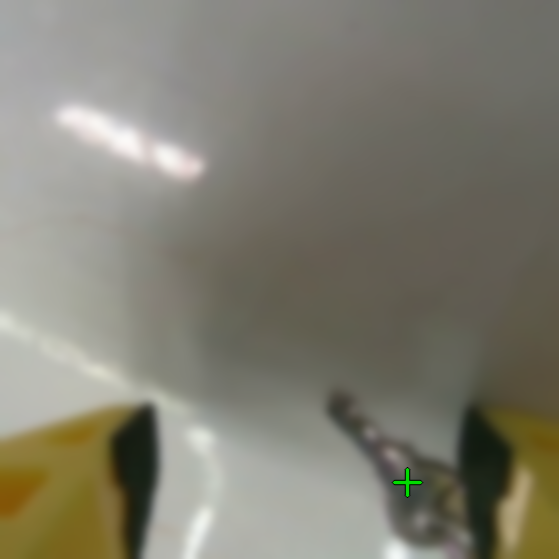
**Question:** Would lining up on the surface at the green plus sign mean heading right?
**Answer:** Yep

